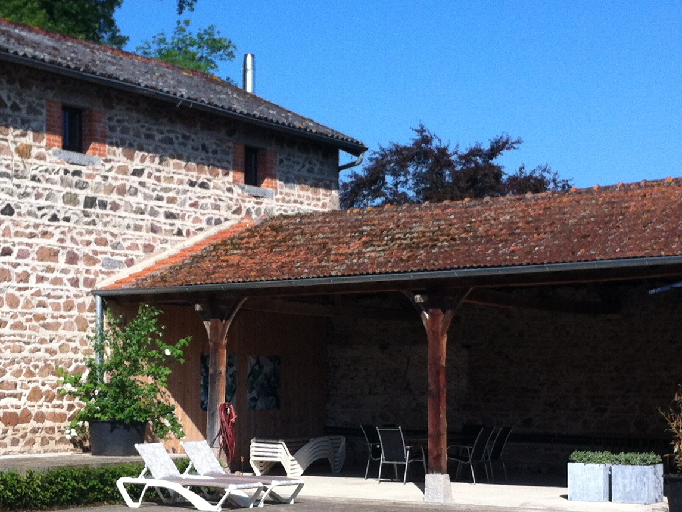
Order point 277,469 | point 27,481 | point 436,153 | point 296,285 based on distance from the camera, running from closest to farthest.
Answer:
point 27,481 → point 296,285 → point 277,469 → point 436,153

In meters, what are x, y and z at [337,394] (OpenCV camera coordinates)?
(-0.06, 2.19, 19.69)

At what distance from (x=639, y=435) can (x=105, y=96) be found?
837cm

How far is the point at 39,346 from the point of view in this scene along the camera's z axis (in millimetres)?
14613

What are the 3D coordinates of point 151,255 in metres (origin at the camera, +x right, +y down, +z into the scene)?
(-2.46, 0.00, 16.25)

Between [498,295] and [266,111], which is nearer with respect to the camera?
[498,295]

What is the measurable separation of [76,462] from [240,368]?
4906 mm

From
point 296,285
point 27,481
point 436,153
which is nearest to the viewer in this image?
point 27,481

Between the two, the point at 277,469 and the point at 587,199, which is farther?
the point at 277,469

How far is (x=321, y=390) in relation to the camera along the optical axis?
19627mm

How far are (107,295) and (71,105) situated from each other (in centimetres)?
235

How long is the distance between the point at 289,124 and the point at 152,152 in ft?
8.10

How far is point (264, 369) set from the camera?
18.1 metres

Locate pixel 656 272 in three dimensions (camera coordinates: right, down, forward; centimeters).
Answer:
(288, 16, 1159)

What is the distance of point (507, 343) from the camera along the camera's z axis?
18461 millimetres

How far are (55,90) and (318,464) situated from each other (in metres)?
6.56

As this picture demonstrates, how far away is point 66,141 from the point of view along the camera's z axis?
609 inches

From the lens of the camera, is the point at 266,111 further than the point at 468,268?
Yes

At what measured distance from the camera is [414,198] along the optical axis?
28804 mm

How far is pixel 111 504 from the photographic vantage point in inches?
472

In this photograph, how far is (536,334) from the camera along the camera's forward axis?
1811 cm

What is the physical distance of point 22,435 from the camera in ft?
47.0

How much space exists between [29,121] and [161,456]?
4852 millimetres
